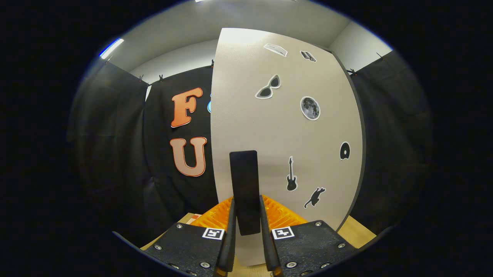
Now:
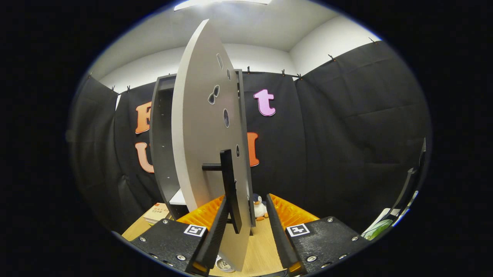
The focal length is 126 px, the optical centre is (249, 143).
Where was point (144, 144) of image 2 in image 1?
[182, 141]
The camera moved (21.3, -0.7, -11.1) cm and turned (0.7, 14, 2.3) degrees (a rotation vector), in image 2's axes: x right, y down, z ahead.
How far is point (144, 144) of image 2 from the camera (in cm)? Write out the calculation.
In image 1: (182, 141)
Lens distortion: too large to triangulate
Estimated depth ≈ 75.1 cm
